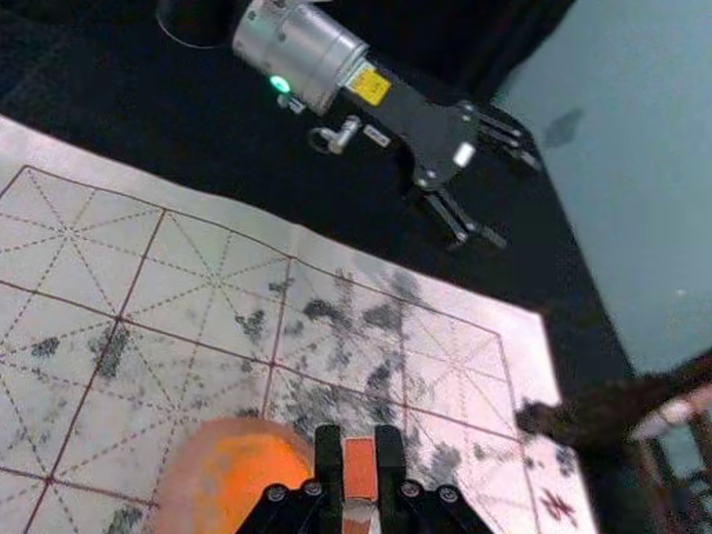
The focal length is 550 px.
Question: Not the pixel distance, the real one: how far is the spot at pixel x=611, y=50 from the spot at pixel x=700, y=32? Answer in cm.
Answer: 13.6 centimetres

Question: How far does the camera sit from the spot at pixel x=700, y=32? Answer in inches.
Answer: 23.3 inches

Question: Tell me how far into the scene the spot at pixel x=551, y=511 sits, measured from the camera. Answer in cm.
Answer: 37.6 centimetres

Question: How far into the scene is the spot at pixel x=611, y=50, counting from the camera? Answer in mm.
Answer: 718 millimetres

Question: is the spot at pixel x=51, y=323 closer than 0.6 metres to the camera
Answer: Yep

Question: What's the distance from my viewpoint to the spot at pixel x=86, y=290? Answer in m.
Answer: 0.322 metres

